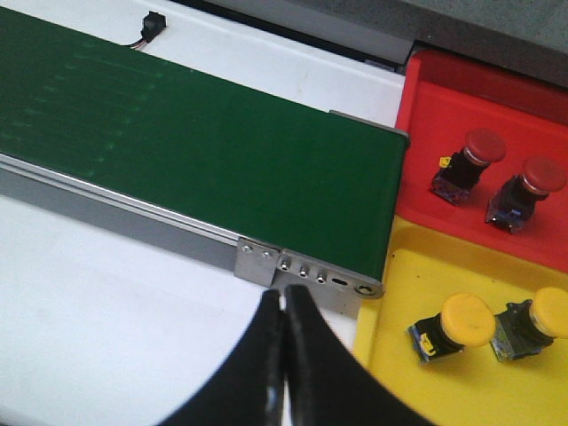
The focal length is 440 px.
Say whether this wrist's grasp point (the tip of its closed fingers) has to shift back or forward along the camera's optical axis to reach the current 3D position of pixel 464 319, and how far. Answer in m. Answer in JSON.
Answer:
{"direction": "forward", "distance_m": 0.187}

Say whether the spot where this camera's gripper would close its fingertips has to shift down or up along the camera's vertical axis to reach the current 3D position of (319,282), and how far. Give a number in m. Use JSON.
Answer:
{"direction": "down", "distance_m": 0.028}

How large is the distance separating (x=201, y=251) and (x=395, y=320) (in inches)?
7.02

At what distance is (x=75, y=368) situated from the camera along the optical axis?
12.71 inches

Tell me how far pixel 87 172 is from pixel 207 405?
30.5 centimetres

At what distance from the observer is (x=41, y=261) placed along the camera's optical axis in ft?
1.193

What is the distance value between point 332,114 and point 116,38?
0.957 feet

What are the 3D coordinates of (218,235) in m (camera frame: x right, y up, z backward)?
(-0.047, -0.025, -0.328)

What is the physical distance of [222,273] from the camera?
378mm

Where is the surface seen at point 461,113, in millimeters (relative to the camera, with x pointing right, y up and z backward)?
(214, 106, -522)

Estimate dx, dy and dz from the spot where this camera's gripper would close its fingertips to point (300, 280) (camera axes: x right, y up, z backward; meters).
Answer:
(0.014, -0.036, -0.266)

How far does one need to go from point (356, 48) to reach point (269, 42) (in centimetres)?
11.0

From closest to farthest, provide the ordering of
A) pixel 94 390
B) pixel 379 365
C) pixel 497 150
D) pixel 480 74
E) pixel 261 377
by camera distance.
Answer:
pixel 261 377
pixel 94 390
pixel 379 365
pixel 497 150
pixel 480 74

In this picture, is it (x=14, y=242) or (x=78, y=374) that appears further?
(x=14, y=242)

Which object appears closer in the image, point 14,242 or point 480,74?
point 14,242

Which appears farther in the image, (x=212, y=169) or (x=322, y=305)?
(x=322, y=305)

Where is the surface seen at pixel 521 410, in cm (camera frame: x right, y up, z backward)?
(18.9, -16.4, -34.7)

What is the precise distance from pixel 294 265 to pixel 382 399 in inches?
10.16

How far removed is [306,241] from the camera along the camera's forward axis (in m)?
0.326

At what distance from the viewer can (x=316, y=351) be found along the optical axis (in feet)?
0.269

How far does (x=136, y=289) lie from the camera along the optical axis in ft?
1.184

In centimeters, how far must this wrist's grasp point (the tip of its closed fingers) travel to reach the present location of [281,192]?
23.4

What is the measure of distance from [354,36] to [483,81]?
0.527ft

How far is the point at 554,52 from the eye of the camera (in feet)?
1.502

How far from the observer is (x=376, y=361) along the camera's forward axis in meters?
0.354

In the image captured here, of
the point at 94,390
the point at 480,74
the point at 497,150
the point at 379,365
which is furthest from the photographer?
the point at 480,74

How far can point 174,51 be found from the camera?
0.519 meters
